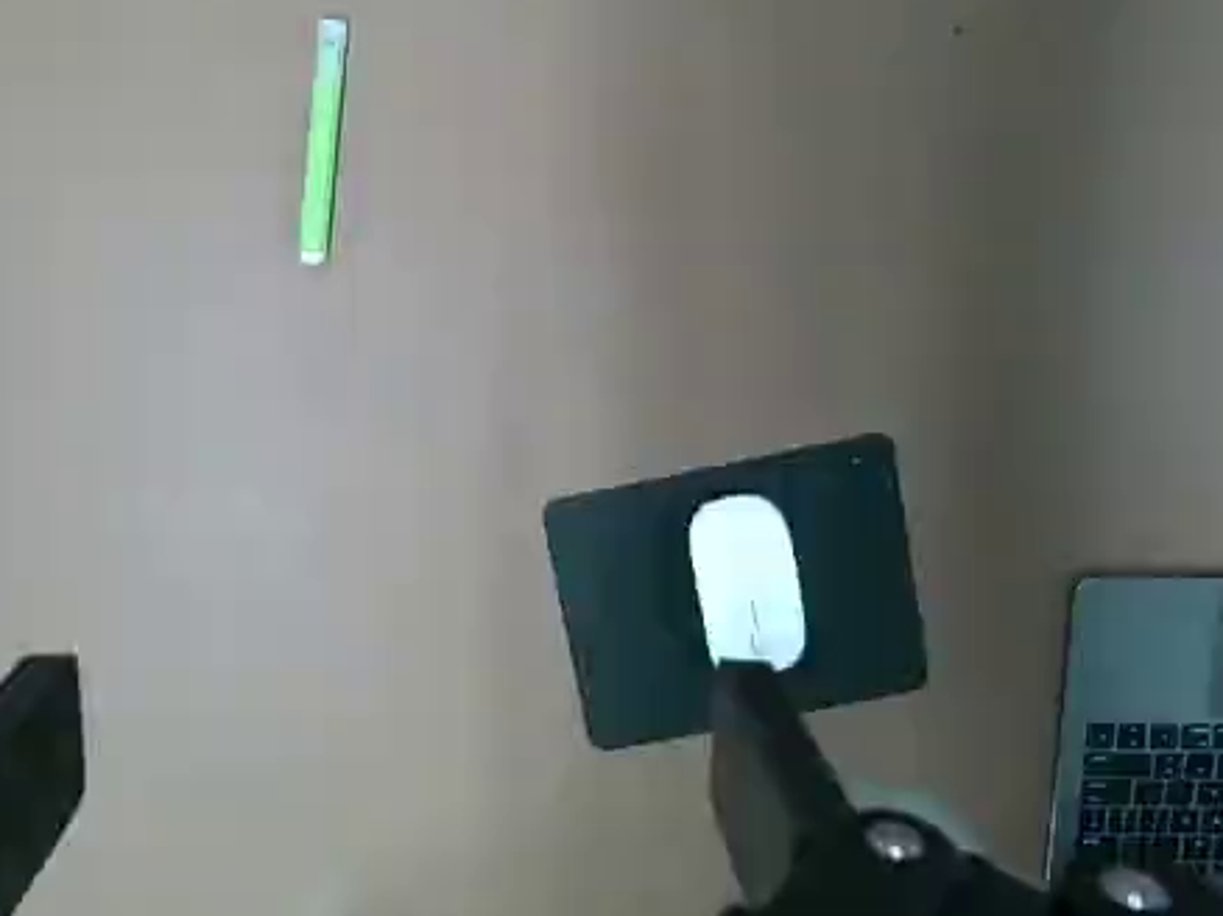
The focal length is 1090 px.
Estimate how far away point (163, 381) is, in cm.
62.4
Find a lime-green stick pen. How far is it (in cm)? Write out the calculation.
Pixel: (330, 32)
Endpoints: (313, 264), (334, 16)
Size in pixels = √((334 − 313)² + (264 − 16)²) = 249 px
Actual size ≈ 13.6 cm
Depth = focal length × actual size ÷ size in pixels = 1090 × 13.6 ÷ 249 = 59.5 cm
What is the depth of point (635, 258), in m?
0.611
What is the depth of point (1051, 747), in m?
0.653
